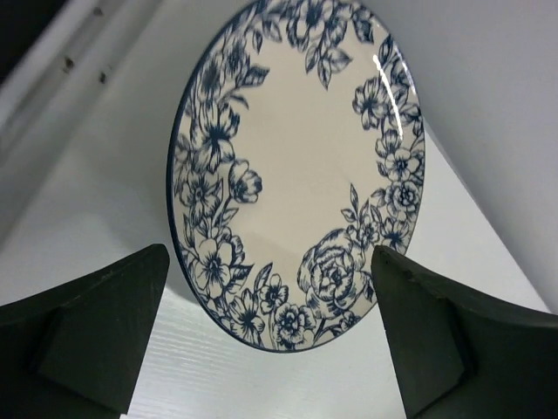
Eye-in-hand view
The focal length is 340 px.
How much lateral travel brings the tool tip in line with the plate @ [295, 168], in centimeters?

1.5 centimetres right

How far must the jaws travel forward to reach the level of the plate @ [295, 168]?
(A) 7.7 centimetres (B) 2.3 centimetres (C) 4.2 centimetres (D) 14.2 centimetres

A

